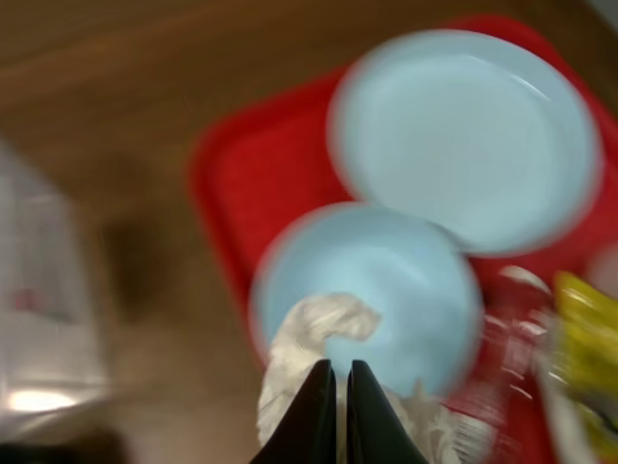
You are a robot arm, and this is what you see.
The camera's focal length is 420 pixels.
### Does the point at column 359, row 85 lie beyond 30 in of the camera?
No

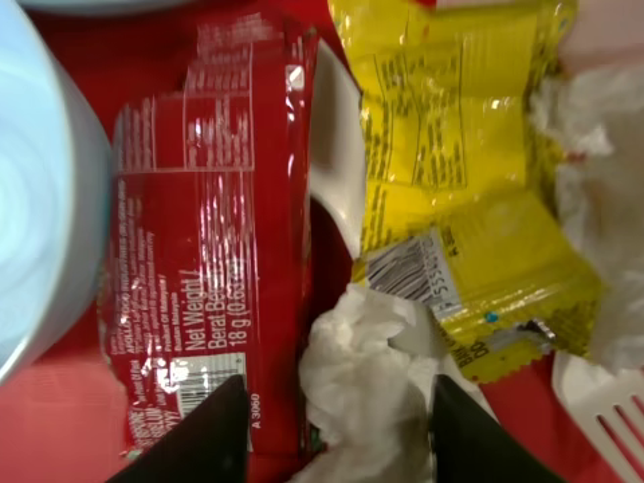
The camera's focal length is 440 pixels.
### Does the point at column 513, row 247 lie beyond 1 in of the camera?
Yes

